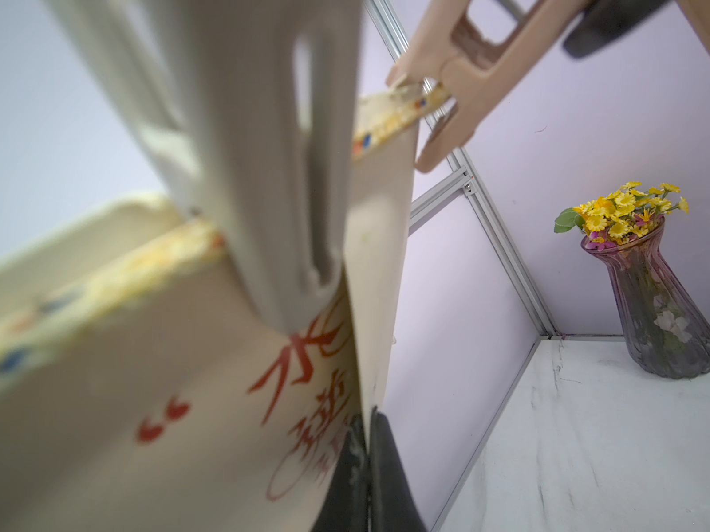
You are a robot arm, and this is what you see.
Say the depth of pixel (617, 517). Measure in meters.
0.327 meters.
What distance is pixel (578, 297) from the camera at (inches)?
23.1 inches.
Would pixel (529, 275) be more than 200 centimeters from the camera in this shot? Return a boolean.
False
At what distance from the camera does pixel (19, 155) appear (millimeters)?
314 millimeters.
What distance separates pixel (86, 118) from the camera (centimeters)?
34.1 centimeters.
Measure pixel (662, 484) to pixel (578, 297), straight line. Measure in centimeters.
33.3 centimeters.
